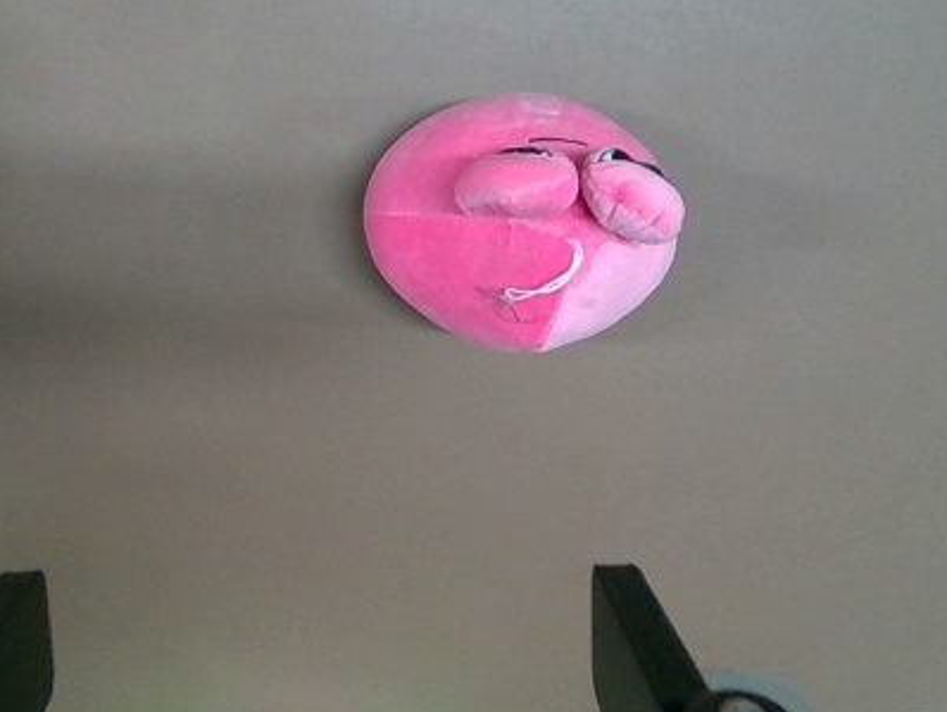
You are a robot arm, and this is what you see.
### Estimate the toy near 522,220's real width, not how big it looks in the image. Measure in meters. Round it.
0.16 m

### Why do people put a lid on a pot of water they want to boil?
To trap heat so it boils faster

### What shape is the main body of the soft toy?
Rounded, like an egg

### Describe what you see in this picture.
A pink plush toy with a stitched face and a loop of white string lies on a plain grey-brown surface. Two dark gripper fingers reach in from the bottom of the view, and part of something pale blue shows near the right one.

